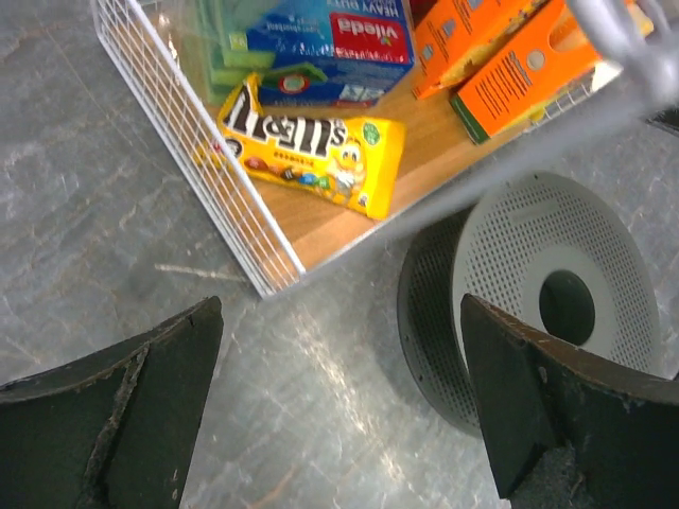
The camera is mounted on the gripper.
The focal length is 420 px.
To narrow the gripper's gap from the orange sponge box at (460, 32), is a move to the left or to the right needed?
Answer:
right
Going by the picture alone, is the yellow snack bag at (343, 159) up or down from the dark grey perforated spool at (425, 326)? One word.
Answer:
up
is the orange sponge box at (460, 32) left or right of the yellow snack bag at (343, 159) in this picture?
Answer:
right
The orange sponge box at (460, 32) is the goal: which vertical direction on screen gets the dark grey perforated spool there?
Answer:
up
